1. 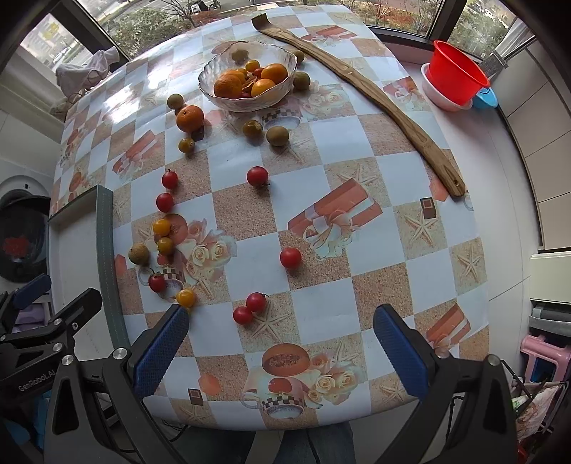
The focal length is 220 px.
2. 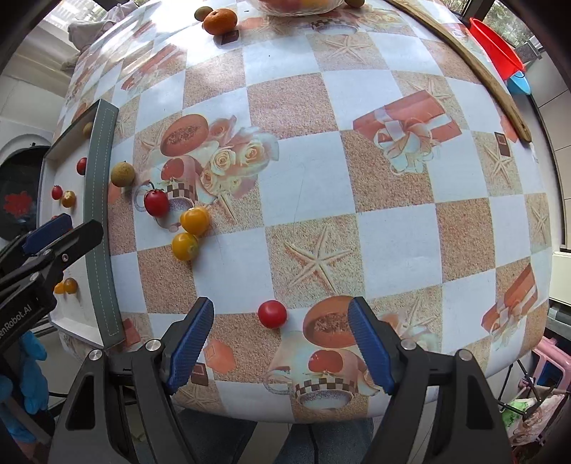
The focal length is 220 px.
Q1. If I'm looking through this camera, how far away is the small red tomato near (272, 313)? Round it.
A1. ~14 centimeters

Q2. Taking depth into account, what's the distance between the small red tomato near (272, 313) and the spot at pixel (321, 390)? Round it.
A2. ~8 centimeters

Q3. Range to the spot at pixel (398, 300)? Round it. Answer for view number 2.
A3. ~14 centimeters

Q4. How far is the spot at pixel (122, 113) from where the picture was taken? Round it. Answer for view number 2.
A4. ~18 centimeters

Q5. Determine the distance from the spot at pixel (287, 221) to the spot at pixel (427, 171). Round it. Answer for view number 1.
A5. ~19 centimeters

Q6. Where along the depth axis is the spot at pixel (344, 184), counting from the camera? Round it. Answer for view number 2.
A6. ~15 centimeters

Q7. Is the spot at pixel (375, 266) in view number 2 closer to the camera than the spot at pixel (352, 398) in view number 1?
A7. yep

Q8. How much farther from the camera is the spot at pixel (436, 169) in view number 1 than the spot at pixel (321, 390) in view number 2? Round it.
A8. 6 centimeters

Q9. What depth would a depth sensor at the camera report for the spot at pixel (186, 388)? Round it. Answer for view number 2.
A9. ~17 centimeters

